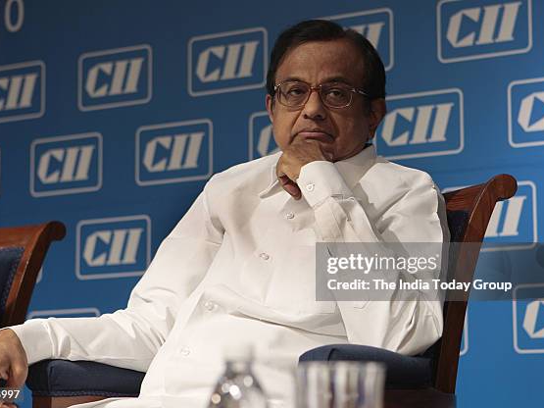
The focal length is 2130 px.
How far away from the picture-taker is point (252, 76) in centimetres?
850

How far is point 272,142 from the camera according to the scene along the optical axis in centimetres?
830

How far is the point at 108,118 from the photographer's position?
9083mm

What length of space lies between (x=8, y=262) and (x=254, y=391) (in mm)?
3705

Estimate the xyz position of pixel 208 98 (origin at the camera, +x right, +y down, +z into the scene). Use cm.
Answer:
(-26, -43, 865)

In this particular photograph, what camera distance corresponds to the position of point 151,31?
9.01 metres

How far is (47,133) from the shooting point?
369 inches

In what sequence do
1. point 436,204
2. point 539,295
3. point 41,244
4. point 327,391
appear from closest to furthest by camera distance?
point 327,391 < point 436,204 < point 41,244 < point 539,295

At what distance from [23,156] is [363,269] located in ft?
17.5

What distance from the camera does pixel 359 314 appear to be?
428cm

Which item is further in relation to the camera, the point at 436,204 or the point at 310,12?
the point at 310,12

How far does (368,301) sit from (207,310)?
545mm

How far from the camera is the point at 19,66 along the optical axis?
9604mm

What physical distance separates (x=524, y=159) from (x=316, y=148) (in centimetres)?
266

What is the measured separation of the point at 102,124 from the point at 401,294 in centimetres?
494

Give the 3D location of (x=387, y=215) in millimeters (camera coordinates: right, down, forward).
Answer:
(249, 24, 4599)

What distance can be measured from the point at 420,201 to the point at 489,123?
9.70 feet

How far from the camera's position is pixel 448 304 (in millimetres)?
4576

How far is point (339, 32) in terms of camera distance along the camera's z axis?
5.04 meters

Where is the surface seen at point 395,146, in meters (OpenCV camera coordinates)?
(0.45, -0.21, 7.85)

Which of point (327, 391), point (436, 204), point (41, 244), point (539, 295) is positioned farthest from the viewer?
point (539, 295)

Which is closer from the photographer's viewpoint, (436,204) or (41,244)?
(436,204)

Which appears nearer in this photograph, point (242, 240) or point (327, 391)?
point (327, 391)
